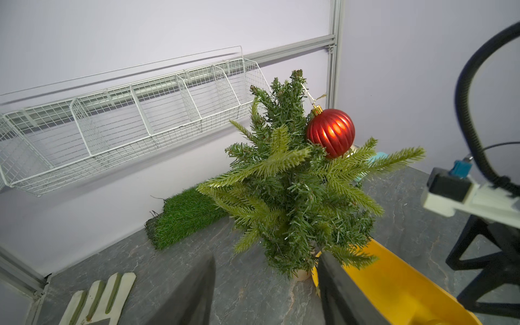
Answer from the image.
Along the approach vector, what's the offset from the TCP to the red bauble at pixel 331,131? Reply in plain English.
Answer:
Moving straight along its axis, the tool tip reaches the level of the red bauble at pixel 331,131 after 13 centimetres.
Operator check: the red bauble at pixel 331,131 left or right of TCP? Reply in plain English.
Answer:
To center on the red bauble at pixel 331,131, the arm must translate right.
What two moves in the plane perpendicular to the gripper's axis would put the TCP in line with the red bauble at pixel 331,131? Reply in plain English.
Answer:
The alignment correction needed for the red bauble at pixel 331,131 in gripper coordinates is 8 centimetres to the right and 2 centimetres up.
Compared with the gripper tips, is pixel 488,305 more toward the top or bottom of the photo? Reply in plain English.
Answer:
Pixel 488,305 is nearer the bottom of the photo than the gripper tips.
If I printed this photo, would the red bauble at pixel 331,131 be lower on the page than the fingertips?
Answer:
No.
